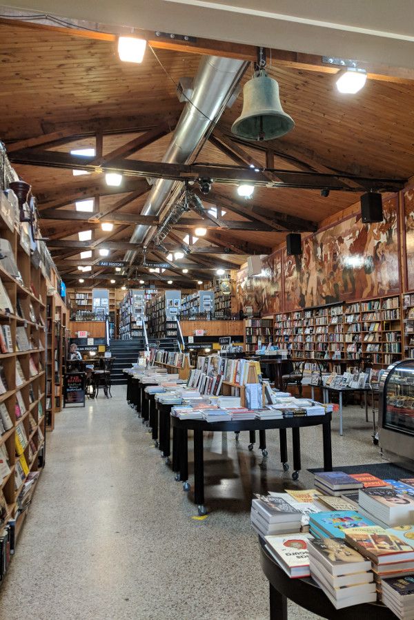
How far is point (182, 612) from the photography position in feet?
6.93

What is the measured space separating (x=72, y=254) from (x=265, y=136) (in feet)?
52.7

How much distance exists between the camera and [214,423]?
3.53 metres

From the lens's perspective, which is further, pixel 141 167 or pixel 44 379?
pixel 141 167

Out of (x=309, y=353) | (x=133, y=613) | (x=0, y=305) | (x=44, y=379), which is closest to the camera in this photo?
(x=133, y=613)

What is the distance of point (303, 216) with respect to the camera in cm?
1248

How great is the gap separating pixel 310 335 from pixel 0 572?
11.0 m

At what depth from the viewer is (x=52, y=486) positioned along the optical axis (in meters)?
4.17

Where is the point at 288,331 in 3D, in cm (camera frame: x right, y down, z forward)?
(271, 70, 1406)

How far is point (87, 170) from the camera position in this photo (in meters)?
7.61

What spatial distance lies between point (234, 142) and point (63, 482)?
774 centimetres

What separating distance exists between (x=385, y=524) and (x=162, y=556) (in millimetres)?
1780

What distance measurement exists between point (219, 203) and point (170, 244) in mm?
3453

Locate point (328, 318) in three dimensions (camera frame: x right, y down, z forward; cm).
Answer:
(331, 23, 1153)

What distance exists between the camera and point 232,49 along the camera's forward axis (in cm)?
438

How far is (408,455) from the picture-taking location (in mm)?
4469

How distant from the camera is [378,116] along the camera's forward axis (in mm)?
7031

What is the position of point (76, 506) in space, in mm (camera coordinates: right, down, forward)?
(-1120, 1687, 3629)

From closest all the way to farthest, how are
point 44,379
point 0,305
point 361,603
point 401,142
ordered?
point 361,603, point 0,305, point 44,379, point 401,142

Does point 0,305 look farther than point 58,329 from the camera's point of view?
No

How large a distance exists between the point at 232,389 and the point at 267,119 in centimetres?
264

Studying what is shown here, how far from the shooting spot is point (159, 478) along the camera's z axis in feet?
14.1

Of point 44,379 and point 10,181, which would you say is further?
point 44,379
